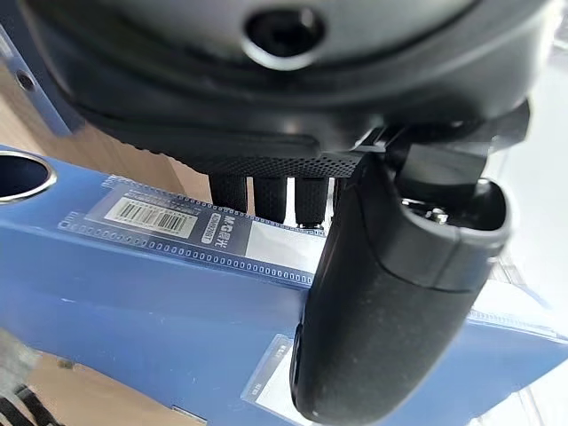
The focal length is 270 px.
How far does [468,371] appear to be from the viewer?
5.12 inches

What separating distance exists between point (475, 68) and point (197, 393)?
0.186m

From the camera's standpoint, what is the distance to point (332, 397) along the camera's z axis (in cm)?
8.0

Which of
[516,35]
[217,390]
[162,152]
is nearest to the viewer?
[516,35]

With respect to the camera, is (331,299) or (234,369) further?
(234,369)

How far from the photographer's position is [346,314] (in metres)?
0.069

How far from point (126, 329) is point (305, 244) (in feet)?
0.300

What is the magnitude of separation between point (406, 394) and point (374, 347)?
0.066 feet

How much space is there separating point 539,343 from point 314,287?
4.57 inches

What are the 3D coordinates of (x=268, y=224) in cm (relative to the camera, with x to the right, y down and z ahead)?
(-1.3, 0.1, 12.3)

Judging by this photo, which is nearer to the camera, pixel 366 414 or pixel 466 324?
pixel 366 414

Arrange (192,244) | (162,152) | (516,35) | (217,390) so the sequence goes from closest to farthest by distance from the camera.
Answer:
(516,35) < (162,152) < (192,244) < (217,390)

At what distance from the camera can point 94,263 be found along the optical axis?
10.1 cm

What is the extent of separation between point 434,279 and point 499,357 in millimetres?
107

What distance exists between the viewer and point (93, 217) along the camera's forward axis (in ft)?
0.338

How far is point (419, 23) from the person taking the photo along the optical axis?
0.042 meters

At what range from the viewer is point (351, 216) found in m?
0.063

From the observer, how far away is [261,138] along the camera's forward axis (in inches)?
2.32

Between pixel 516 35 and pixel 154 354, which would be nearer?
pixel 516 35

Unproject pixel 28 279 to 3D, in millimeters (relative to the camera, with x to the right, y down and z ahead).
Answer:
(-109, 23, 108)

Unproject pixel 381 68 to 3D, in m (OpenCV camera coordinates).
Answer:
(0.015, -0.027, 0.047)

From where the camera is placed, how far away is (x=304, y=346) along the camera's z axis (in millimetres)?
86

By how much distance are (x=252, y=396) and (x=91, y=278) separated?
4.00 inches
